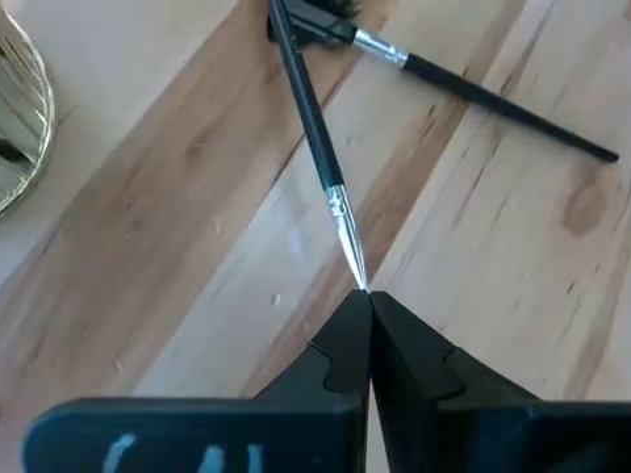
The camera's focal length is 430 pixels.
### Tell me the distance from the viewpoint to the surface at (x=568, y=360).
~6.1 inches

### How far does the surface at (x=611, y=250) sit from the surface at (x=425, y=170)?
~3.5 inches

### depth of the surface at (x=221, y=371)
~4.9 inches

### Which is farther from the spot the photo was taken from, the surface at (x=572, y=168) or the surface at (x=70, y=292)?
the surface at (x=572, y=168)

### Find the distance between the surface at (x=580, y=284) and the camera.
~6.4 inches

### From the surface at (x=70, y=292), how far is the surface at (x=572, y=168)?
~7.2 inches

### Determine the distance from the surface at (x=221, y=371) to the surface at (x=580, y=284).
~5.4 inches

